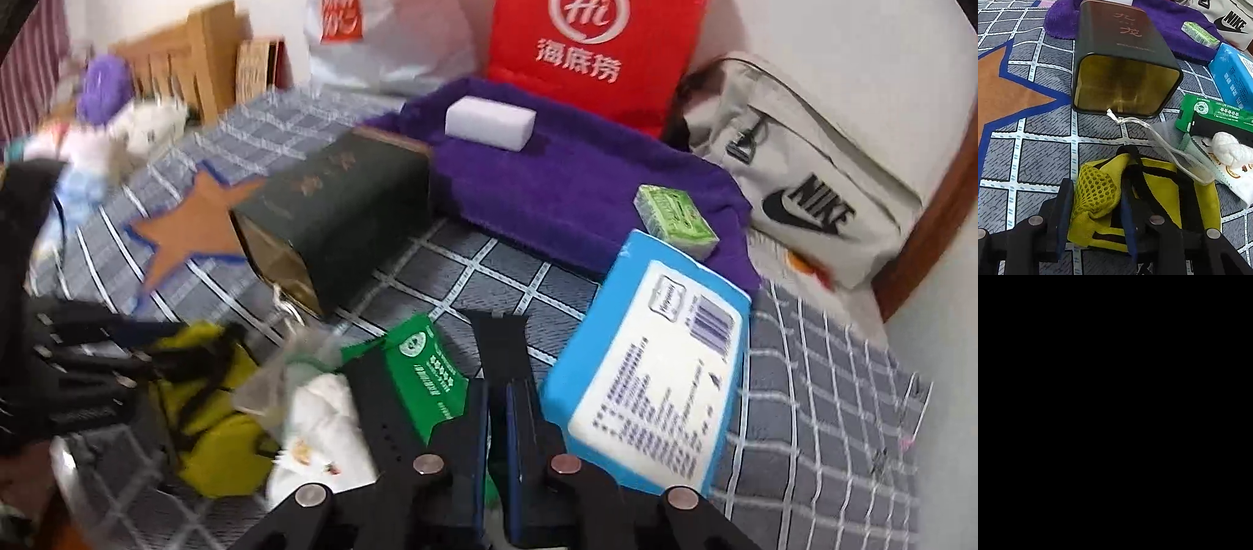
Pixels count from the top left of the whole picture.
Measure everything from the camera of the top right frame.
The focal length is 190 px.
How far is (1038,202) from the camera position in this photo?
110 millimetres

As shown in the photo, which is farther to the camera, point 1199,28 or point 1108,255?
point 1199,28

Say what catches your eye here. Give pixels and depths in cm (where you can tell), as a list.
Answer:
- white drawstring (1132, 120): 16.4 cm
- green sachet (1230, 116): 16.9 cm
- black strap (1246, 138): 15.0 cm
- yellow mesh bag (1098, 190)
- dark green tin (1122, 45): 12.2 cm
- beige Nike bag (1227, 14): 36.6 cm

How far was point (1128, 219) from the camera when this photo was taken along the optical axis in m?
0.09

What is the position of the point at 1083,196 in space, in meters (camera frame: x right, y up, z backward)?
(-0.018, -0.035, -0.106)

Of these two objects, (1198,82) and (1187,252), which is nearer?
(1187,252)

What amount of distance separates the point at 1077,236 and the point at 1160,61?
126mm

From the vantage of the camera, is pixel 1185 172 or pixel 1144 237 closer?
pixel 1144 237

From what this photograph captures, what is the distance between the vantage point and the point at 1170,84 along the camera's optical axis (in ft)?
0.46

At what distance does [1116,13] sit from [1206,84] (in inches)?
6.63

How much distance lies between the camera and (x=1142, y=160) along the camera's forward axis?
14.1 centimetres

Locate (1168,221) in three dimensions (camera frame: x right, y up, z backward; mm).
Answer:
(24, -37, -77)

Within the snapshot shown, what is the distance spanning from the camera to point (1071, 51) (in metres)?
0.20

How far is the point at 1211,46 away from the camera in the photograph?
309 mm

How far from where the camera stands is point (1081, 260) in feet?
0.33

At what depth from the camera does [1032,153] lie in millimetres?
126

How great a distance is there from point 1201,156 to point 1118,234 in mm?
98

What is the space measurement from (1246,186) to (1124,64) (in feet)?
0.45
